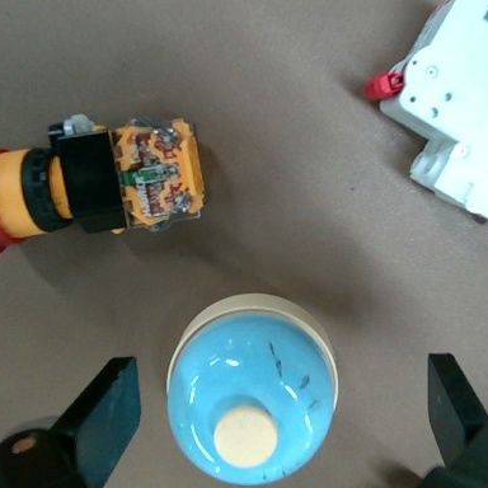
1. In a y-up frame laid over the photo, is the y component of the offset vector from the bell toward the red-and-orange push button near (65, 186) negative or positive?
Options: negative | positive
positive
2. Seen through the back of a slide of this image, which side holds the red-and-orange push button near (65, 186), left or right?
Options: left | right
right
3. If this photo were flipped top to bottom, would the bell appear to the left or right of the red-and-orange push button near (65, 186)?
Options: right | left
right
